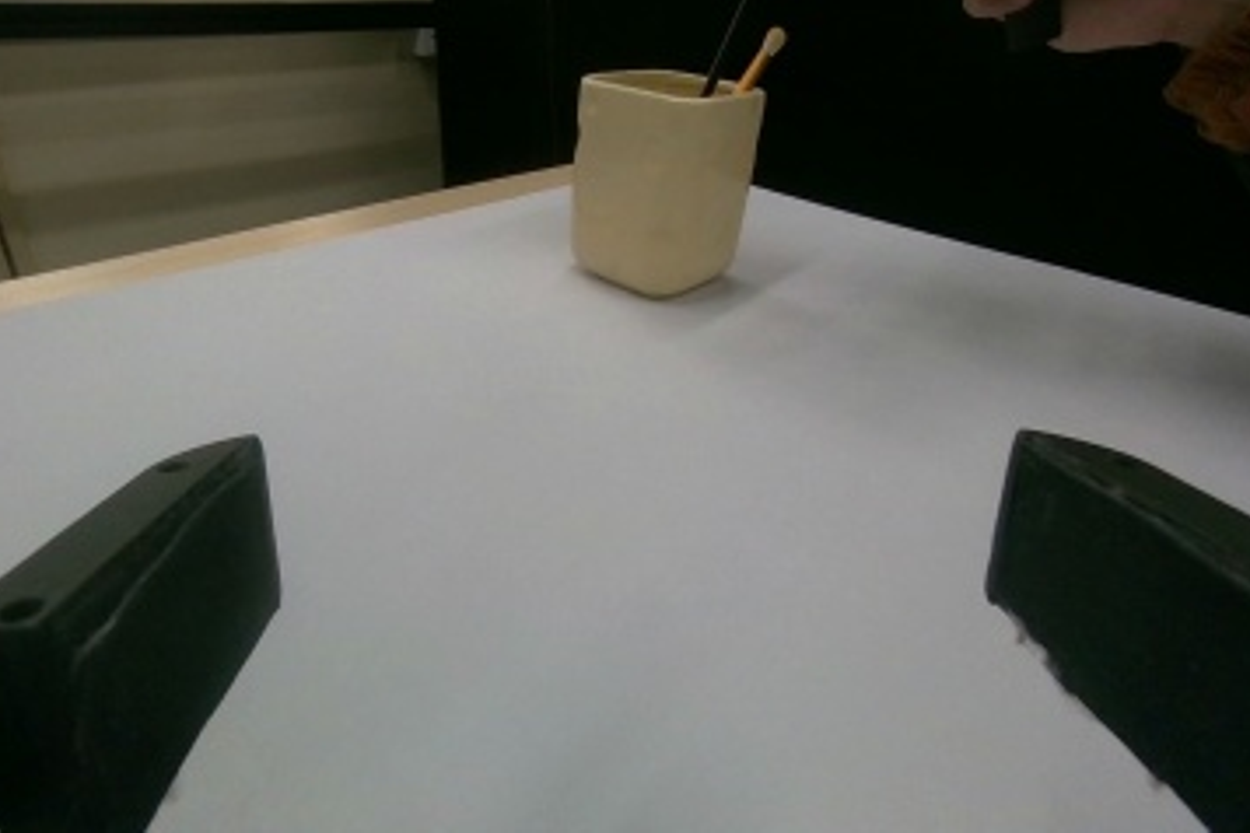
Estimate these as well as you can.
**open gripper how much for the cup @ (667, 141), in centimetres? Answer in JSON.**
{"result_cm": 9.6}

